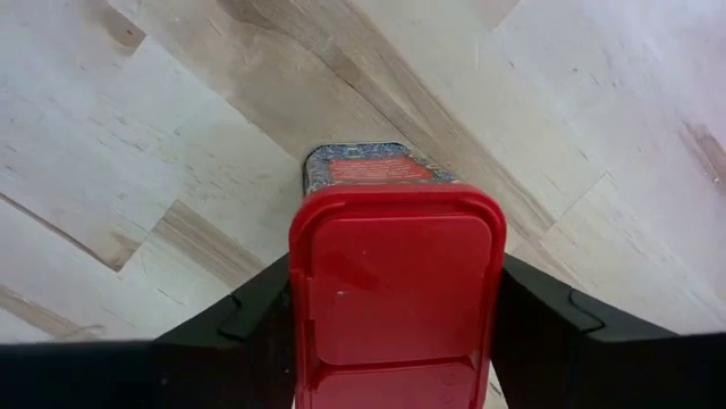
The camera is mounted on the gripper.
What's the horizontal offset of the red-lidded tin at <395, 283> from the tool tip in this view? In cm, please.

left by 0.3

